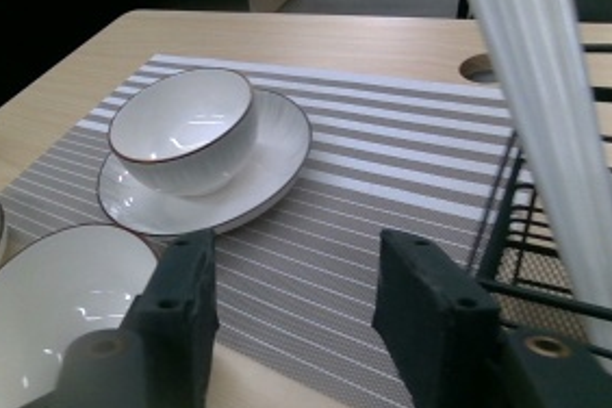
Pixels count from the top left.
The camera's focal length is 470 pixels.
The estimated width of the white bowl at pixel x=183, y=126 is 11.4 centimetres.
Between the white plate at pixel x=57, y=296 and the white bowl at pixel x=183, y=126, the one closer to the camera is the white plate.
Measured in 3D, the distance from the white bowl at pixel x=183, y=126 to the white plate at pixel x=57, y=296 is 17.9 centimetres.
